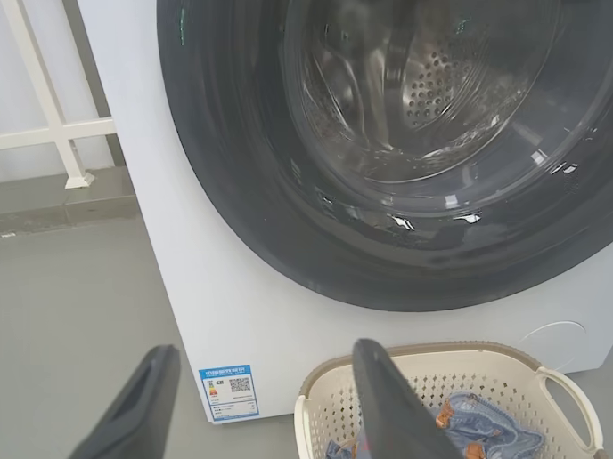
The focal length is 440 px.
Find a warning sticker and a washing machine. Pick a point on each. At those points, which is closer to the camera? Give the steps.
Warning sticker: at (229, 385), depth ≈ 55.6 cm
Washing machine: at (415, 133), depth ≈ 44.6 cm
Comparison: 44.6 < 55.6
Answer: washing machine
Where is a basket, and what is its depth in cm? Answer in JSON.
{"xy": [482, 367], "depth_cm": 53.6}
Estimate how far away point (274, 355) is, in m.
0.532
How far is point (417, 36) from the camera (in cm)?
39.6
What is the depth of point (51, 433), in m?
0.635
